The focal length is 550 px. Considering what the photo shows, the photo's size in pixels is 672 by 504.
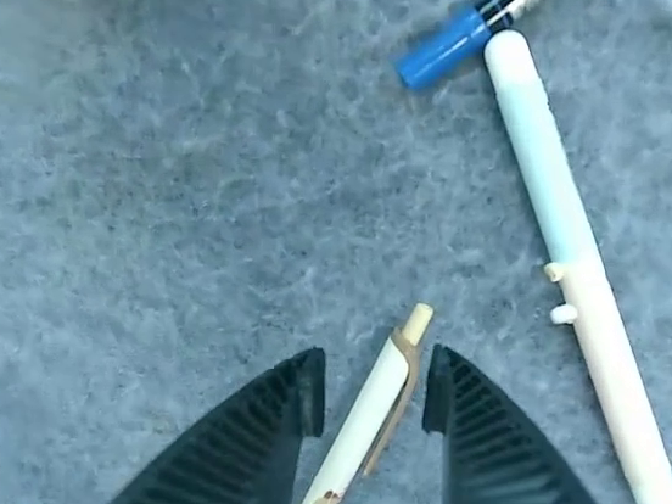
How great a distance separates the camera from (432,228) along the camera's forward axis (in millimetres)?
160

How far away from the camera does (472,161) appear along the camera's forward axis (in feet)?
0.506

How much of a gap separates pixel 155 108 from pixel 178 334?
2.92 inches

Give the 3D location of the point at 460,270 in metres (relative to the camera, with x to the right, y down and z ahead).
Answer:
(0.037, 0.006, 0.159)

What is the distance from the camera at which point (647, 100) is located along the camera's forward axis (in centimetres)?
14.2

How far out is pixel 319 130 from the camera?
165 mm

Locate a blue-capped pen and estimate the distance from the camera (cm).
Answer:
(446, 49), 14.6 cm

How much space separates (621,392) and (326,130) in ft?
0.365

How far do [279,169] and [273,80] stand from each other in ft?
0.086

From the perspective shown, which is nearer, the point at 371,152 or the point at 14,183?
the point at 371,152

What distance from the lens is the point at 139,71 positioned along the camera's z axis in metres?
0.181

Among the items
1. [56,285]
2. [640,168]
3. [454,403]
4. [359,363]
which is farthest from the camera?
[56,285]

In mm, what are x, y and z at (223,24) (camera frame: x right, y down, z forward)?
(-34, -68, 170)

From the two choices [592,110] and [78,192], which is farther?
[78,192]

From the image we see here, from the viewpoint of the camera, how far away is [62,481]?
0.209 meters

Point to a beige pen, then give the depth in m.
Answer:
(370, 427), 0.166 m

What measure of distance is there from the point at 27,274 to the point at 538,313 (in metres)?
0.175

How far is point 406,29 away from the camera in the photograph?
155 millimetres

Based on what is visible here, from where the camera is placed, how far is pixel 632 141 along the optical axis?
144mm

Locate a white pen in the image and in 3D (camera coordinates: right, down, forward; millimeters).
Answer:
(571,262), at (63, 3, 144)
